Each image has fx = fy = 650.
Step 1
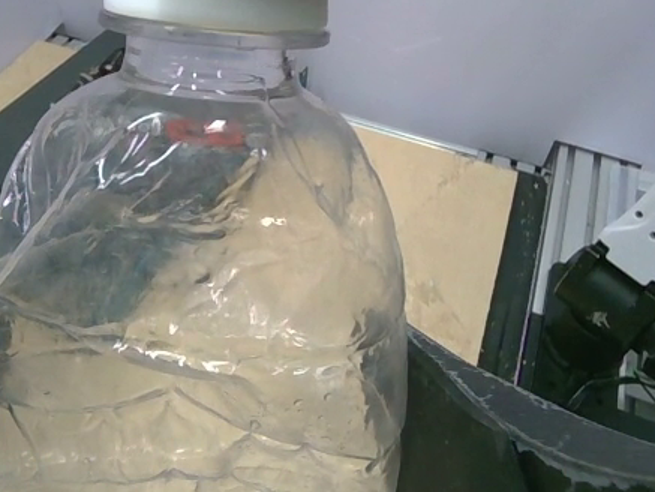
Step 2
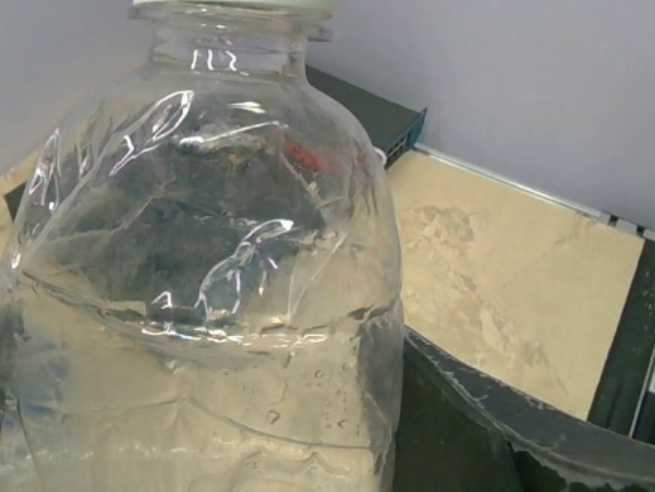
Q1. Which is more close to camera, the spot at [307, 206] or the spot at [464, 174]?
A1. spot at [307, 206]

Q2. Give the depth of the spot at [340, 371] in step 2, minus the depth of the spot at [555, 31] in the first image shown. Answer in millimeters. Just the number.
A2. -643

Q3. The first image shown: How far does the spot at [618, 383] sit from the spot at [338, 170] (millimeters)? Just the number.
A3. 599

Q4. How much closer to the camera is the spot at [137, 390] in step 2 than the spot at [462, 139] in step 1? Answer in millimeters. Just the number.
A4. 793

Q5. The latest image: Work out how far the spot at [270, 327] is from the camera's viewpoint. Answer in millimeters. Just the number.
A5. 98

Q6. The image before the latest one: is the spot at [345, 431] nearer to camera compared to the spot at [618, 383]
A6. Yep

